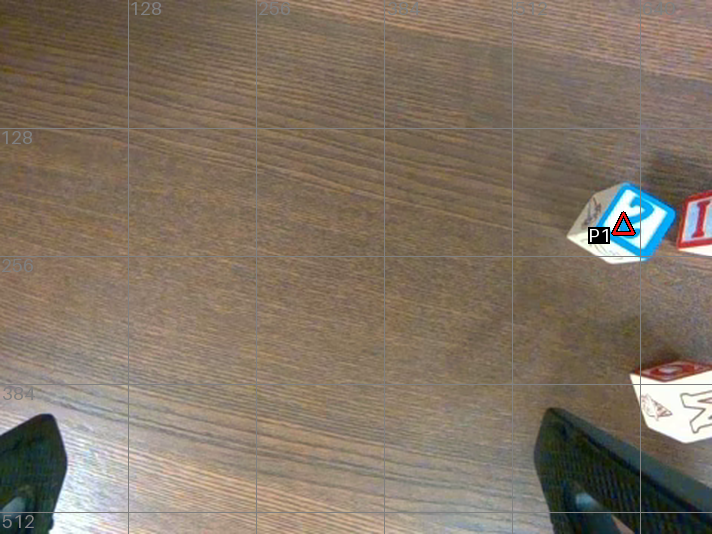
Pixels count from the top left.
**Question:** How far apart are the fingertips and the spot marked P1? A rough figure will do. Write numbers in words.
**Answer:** Two hundred twenty-two millimetres

